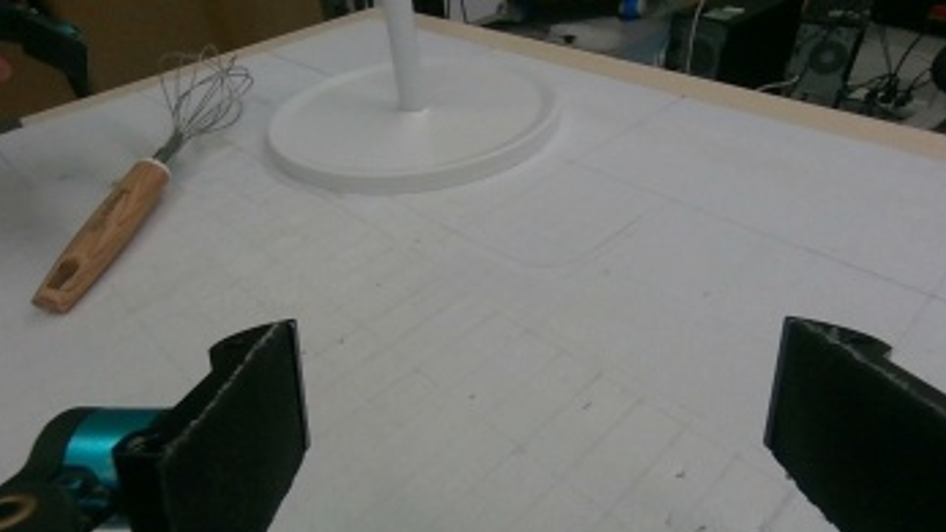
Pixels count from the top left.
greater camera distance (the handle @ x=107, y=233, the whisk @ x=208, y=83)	the whisk
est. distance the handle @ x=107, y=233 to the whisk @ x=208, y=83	27.9 centimeters
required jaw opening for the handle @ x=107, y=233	2.4 centimeters
